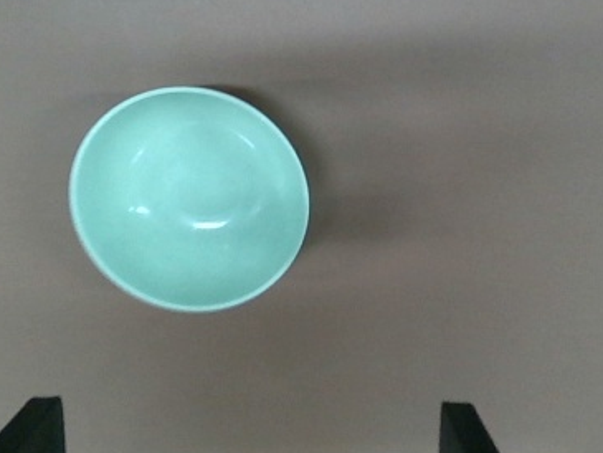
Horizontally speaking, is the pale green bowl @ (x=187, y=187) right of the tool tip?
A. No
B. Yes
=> A
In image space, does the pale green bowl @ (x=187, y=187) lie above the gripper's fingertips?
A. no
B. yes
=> B
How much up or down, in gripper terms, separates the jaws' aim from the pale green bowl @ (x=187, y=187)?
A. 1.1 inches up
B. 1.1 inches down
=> A
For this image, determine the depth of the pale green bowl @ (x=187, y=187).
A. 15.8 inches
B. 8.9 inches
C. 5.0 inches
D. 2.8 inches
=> A
